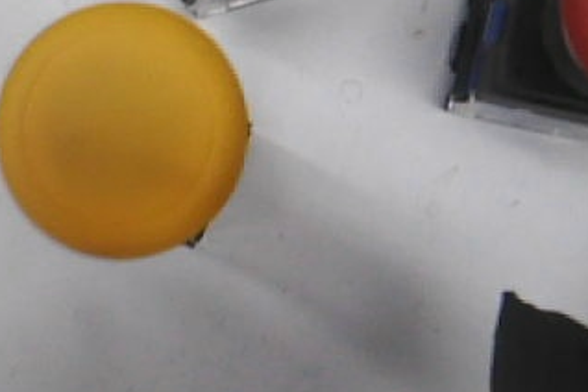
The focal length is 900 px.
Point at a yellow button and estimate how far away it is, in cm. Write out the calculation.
Location: (122, 113)
Edges: (122, 4), (122, 256)
Apparent span = 256 - 4 = 252 px
Physical span: about 3.8 cm
Depth = focal length * physical span / apparent span = 900 * 3.8 / 252 = 13.6 cm
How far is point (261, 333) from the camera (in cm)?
20.8
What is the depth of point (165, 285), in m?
0.208
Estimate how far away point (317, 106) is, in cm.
21.0
